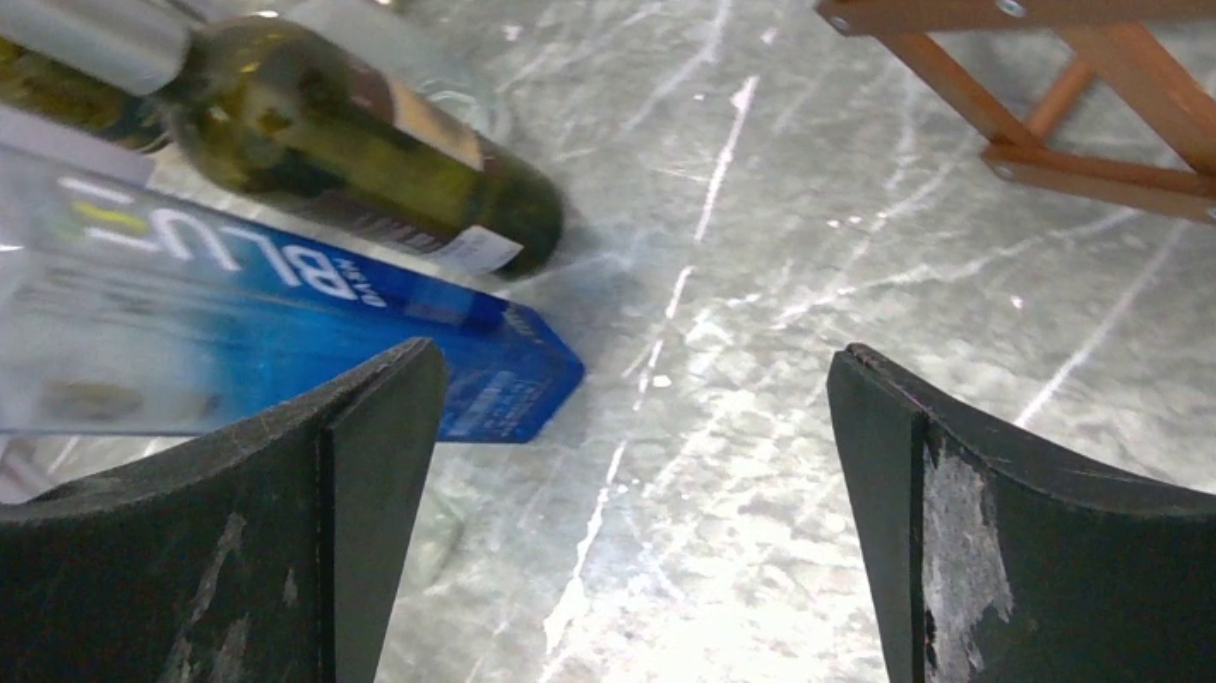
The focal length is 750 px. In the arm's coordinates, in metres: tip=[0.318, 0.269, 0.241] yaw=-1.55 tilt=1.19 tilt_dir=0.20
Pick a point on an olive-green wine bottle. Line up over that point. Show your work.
Olive-green wine bottle: pixel (12, 74)
Going straight down, the gripper lands at: (848, 431)
Offset right in the image ≈ -0.364 m
Offset up in the image ≈ 0.171 m
Image right, in the arm's axes = (cos(yaw), sin(yaw)) = (cos(-1.55), sin(-1.55)) = (0.021, -1.000)
Image up, in the arm's axes = (-sin(yaw), cos(yaw)) = (1.000, 0.021)
Move = offset right × image right + offset up × image up = -0.364 × (0.021, -1.000) + 0.171 × (1.000, 0.021) = (0.163, 0.368) m
New position = tip + move = (0.318, 0.269) + (0.163, 0.368) = (0.481, 0.637) m
Distance to move = √(0.163² + 0.368²) = 0.402 m
Lined up before moving (within 0.02 m)? 0.402 ≥ 0.02, so no
